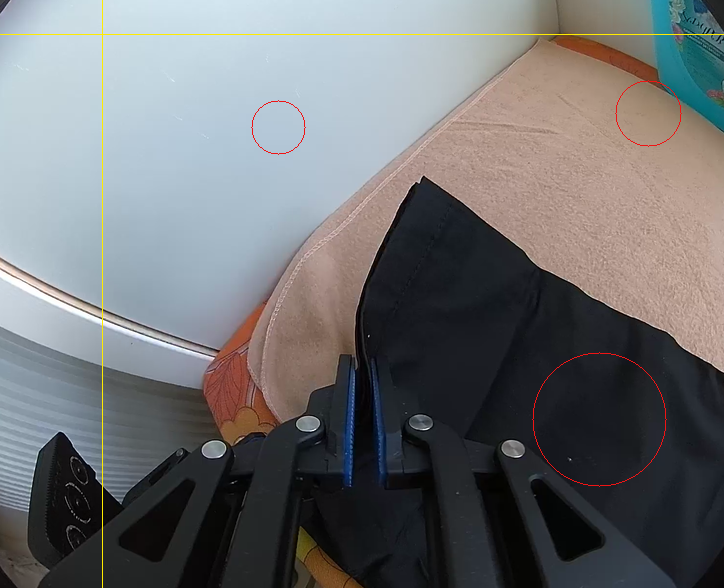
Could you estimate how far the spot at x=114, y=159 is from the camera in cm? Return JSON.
{"value_cm": 11.1}

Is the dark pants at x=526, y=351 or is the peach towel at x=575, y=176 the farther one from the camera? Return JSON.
{"value": "peach towel"}

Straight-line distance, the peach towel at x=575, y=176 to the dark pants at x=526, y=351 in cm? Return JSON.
{"value_cm": 15.1}

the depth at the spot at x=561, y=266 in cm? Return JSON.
{"value_cm": 16.8}

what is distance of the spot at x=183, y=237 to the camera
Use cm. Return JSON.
{"value_cm": 17.8}

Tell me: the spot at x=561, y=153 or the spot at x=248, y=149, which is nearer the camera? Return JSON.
{"value": "spot at x=248, y=149"}

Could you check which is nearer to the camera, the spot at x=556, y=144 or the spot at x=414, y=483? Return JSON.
{"value": "spot at x=414, y=483"}

